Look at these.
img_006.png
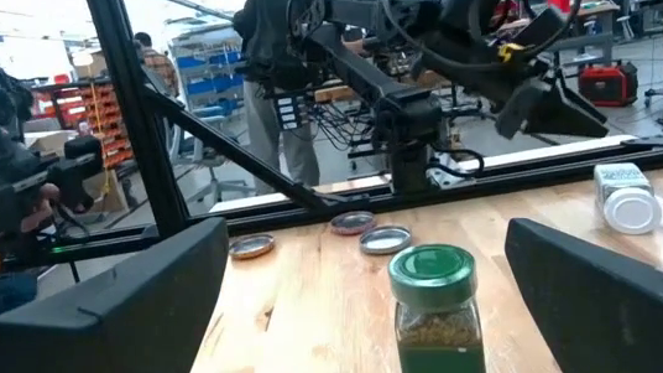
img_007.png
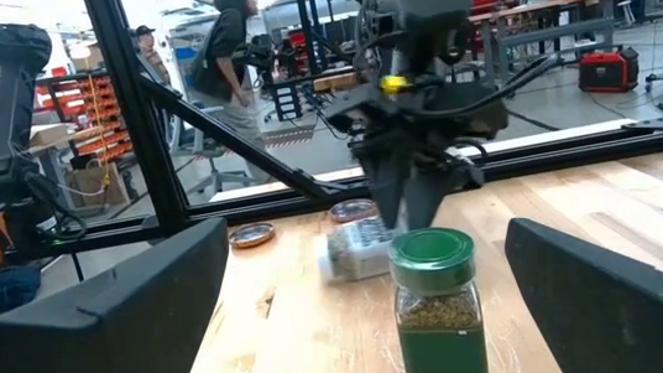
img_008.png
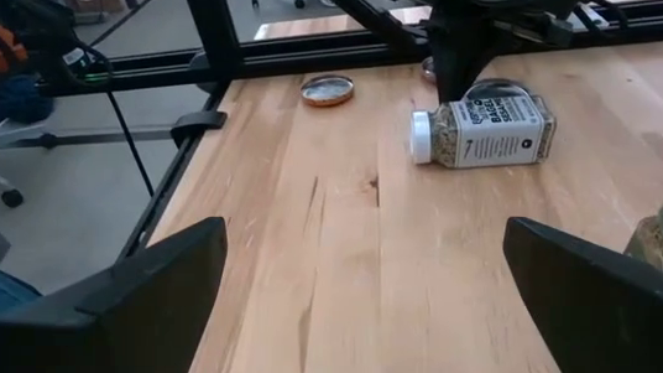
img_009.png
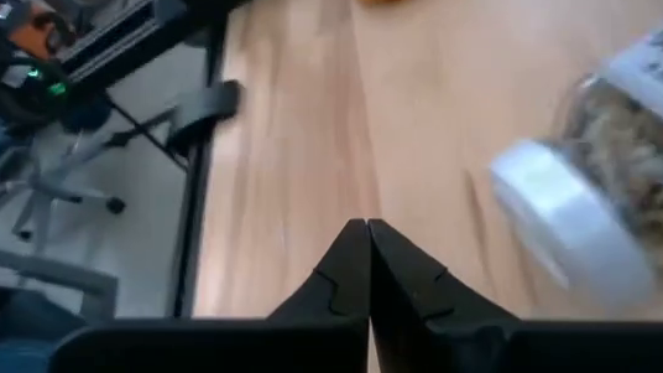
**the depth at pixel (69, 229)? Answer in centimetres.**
181.8

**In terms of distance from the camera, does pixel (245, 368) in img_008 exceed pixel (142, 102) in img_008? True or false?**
false

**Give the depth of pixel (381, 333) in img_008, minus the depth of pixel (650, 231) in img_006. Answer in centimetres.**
-15.3

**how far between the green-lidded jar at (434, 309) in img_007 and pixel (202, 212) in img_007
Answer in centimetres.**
50.6

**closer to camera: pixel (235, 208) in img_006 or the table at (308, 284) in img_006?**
table at (308, 284) in img_006

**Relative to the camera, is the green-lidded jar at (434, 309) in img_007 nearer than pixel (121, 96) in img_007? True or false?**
true

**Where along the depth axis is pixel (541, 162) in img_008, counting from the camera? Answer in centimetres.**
32.6

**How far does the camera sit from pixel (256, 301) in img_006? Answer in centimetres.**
41.4

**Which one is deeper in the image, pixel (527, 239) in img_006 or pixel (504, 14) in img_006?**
pixel (504, 14) in img_006

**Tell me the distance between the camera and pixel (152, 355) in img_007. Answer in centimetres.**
7.3

